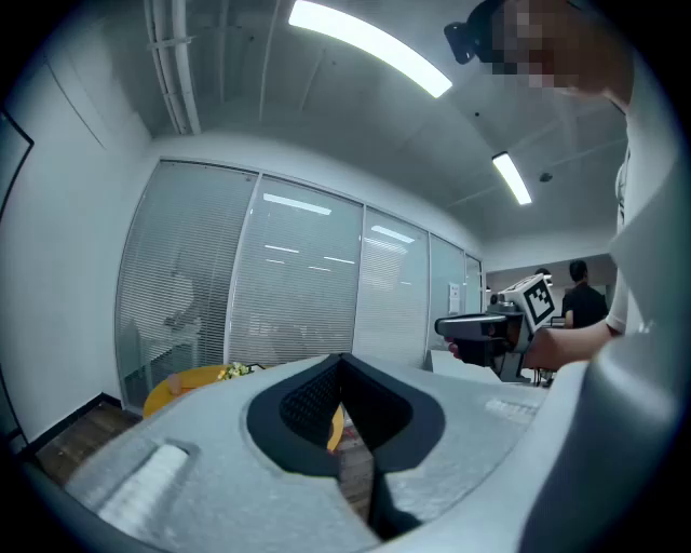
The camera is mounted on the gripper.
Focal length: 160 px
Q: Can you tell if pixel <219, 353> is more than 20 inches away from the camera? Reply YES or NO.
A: YES
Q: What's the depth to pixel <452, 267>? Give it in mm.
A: 2466 millimetres
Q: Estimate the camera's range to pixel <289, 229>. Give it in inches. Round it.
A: 54 inches
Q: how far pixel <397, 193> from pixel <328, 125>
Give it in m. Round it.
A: 1.29 metres
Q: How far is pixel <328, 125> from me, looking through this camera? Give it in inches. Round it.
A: 65 inches
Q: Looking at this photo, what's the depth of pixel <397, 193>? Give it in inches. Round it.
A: 80 inches
